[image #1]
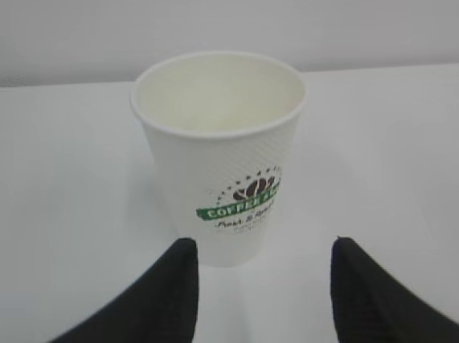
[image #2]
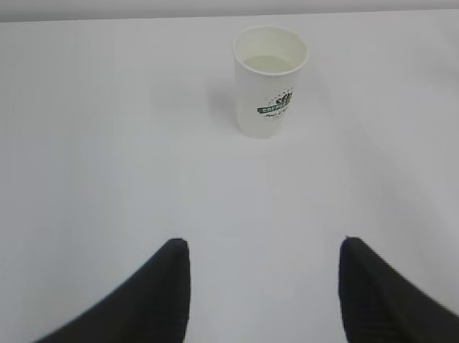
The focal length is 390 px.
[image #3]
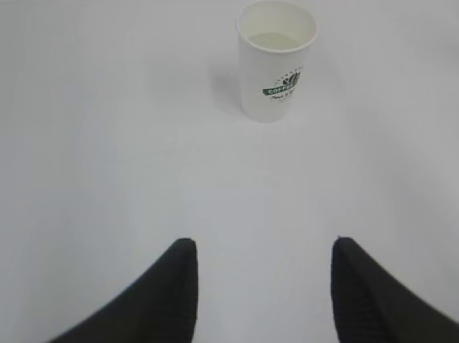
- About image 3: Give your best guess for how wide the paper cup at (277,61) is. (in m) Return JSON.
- {"value_m": 0.074}
